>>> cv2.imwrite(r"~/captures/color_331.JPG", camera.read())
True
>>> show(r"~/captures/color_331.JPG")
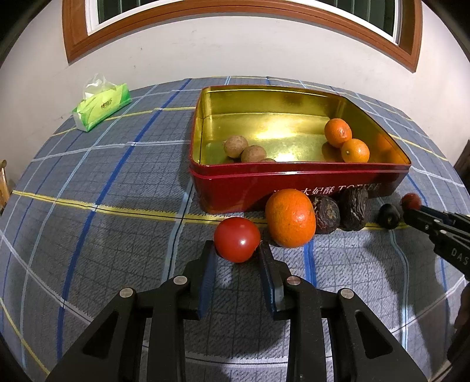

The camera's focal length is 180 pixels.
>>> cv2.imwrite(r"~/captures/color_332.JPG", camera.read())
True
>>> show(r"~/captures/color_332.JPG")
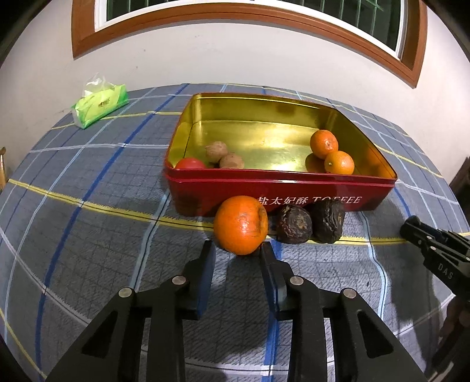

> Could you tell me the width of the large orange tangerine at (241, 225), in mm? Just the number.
38
